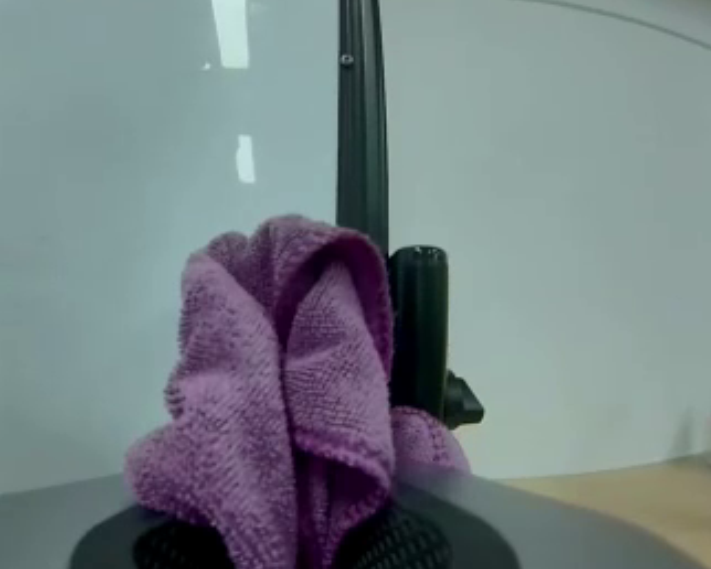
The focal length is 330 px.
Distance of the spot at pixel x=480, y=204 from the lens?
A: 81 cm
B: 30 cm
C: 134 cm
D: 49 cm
A: 81 cm
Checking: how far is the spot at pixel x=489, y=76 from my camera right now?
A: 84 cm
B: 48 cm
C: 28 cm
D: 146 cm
A: 84 cm
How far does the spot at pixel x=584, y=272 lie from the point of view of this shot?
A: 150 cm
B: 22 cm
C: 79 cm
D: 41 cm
C: 79 cm
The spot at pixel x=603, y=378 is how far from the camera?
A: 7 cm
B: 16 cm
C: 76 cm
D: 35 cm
C: 76 cm
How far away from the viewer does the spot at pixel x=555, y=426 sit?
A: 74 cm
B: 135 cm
A: 74 cm
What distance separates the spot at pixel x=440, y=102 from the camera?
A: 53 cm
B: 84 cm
B: 84 cm
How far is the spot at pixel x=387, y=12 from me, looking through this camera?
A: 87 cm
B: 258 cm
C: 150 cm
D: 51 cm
A: 87 cm
